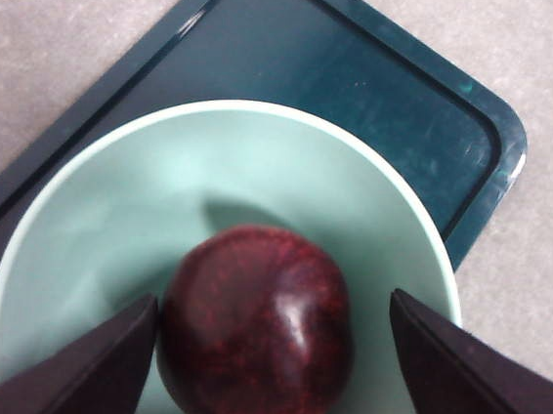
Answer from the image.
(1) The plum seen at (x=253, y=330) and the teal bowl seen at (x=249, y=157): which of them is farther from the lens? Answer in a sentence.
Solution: Of the plum seen at (x=253, y=330) and the teal bowl seen at (x=249, y=157), the camera is farther from the teal bowl.
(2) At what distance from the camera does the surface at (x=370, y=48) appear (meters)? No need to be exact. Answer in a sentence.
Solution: The camera is separated from the surface at (x=370, y=48) by 0.20 metres.
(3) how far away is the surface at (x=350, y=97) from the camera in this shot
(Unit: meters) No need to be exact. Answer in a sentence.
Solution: The distance from the camera to the surface at (x=350, y=97) is 0.20 metres.
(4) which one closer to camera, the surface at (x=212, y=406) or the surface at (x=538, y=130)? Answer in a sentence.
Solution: Of the surface at (x=212, y=406) and the surface at (x=538, y=130), the shallower in depth is the surface at (x=212, y=406).
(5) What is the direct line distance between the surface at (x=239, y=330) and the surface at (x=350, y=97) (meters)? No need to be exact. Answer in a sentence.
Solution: The distance from the surface at (x=239, y=330) to the surface at (x=350, y=97) is 0.13 metres.
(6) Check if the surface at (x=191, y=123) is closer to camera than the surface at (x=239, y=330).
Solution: no
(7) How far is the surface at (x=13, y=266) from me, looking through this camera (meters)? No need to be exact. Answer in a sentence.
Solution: The distance from the camera to the surface at (x=13, y=266) is 0.11 metres.
